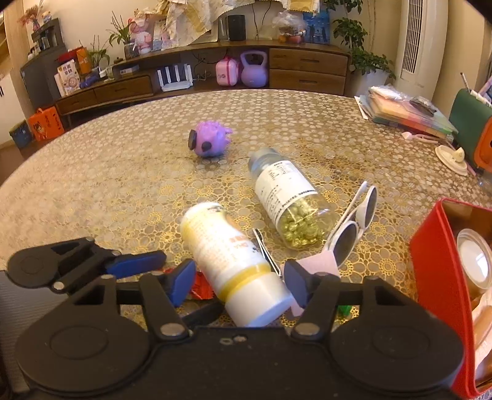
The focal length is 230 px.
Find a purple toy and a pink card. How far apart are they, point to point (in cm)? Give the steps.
Purple toy: pixel (212, 143), depth ≈ 28.2 cm
Pink card: pixel (320, 265), depth ≈ 15.8 cm
Offset across the image ≈ 15.7 cm
Depth offset = 28.2 - 15.8 = 12.4 cm
Distance = √(offset across the image² + depth offset²) = √(15.7² + 12.4²) = 20.0 cm
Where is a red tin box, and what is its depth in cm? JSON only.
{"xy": [430, 277], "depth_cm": 14.4}
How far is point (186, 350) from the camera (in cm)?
4.8
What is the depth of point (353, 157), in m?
0.303
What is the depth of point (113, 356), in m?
0.040
